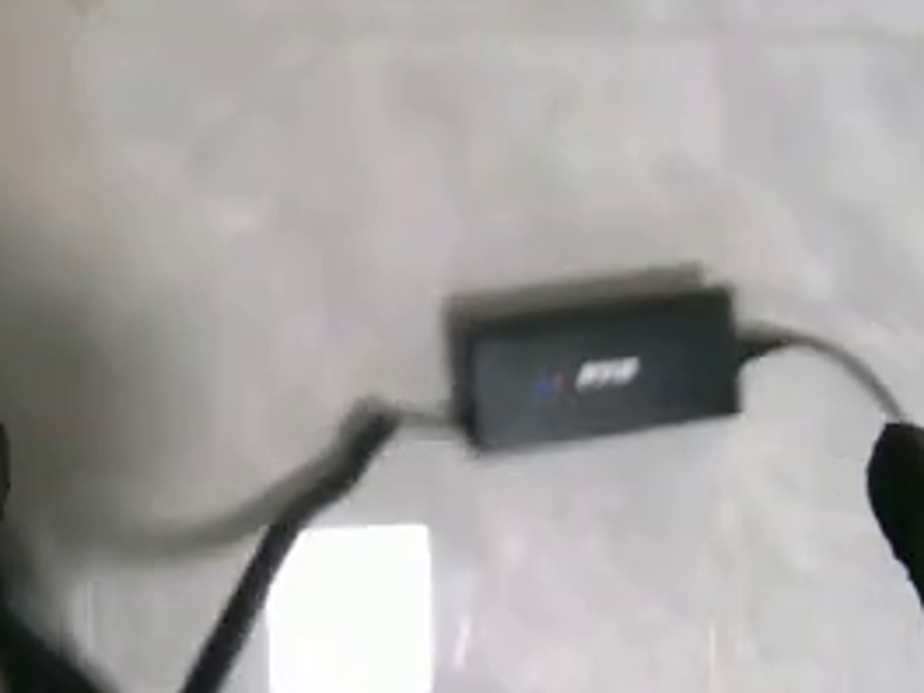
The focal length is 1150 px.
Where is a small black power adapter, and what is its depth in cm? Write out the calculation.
Position in the image: (596, 358)
Edges: (455, 380), (735, 336)
Size in the image = √((735 − 455)² + (380 − 336)²) = 283 px
Physical size ≈ 20.5 cm
Depth = focal length × physical size / size in the image = 1150 × 20.5 / 283 = 83.3 cm
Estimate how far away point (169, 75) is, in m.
0.751
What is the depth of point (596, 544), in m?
0.865
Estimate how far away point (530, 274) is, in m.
0.821
